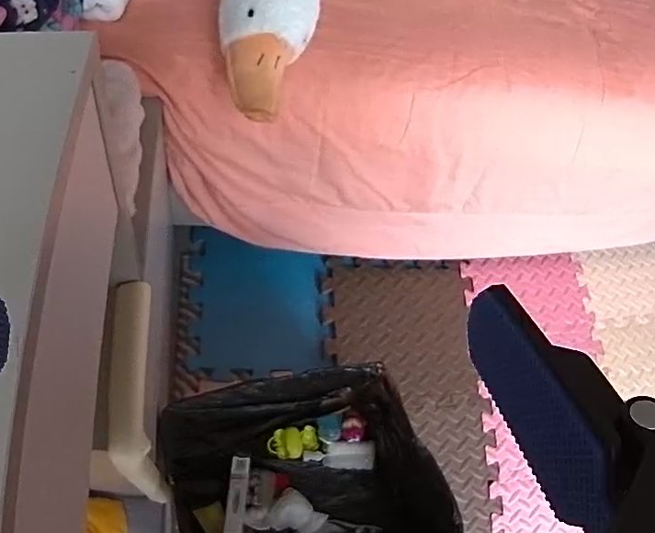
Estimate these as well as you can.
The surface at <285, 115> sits 75.6 centimetres from the camera.
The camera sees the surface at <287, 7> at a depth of 66.3 centimetres.
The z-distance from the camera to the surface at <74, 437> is 29.9 centimetres.
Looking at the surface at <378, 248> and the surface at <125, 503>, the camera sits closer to the surface at <125, 503>.
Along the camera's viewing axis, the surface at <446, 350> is 106.0 centimetres out.
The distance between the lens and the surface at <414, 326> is 107.7 centimetres.
